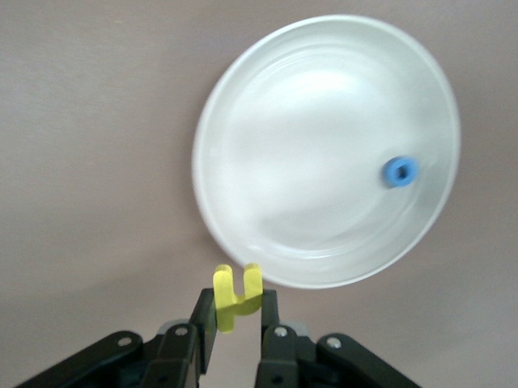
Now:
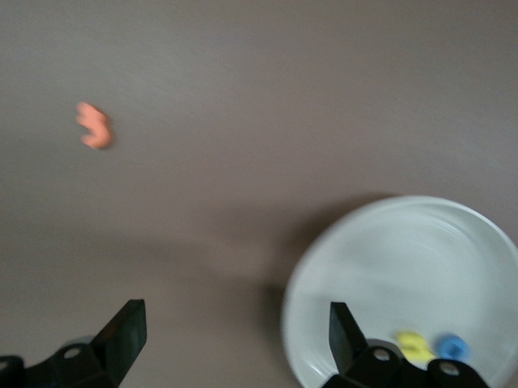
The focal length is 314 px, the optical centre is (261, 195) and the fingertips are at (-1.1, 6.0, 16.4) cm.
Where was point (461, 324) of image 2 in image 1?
[396, 143]
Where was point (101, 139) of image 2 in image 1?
out of view
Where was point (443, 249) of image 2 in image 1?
[340, 79]
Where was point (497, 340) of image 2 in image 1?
[436, 137]
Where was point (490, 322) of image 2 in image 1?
[421, 125]
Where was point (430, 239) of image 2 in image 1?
[322, 77]
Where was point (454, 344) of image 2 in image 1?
[398, 167]
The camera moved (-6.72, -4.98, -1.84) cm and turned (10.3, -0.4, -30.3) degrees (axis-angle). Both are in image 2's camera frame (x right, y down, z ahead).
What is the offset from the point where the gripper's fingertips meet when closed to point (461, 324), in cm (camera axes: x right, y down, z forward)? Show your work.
Same point in image 1: (396, 143)
Lens distortion: small
With the camera's turn undone = (396, 143) rotated by (-10.3, 0.4, 30.3) degrees = (393, 274)
Parallax in x = 393 - 461 = -68 px
Pixels from centre = 393 - 261 = 132 px
Depth = (focal length * move right - pixels from centre * move ahead) / parallax = (314 * (-6.72) - 132 * (-1.84)) / (-68) = (-2110.08 - (-242.88)) / (-68) = -1867.2 / (-68) = 27.5 cm
Right of the camera ≈ 17.8 cm
Down from the camera ≈ 11.5 cm
From the fingertips = (right, down, depth) - fingertips = (17.8, 11.5, 27.5) - (-1.1, 6.0, 16.4) = (18.9, 5.5, 11.1) cm
Is that point where the fingertips would close? no
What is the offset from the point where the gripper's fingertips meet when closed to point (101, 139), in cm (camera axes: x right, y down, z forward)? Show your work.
Same point in image 1: out of view, so can't triangulate
Depth by eye ≈ 23.4 cm
Right of the camera = (x - centre x) * depth / focal length = (101 - 261) * 23.4 / 314 = -11.9 cm
Down from the camera = (y - centre y) * depth / focal length = (139 - 195) * 23.4 / 314 = -4.2 cm
From the fingertips = (right, down, depth) - fingertips = (-11.9, -4.2, 23.4) - (-1.1, 6.0, 16.4) = (-10.8, -10.2, 7.0) cm
Is that point where the fingertips would close? no
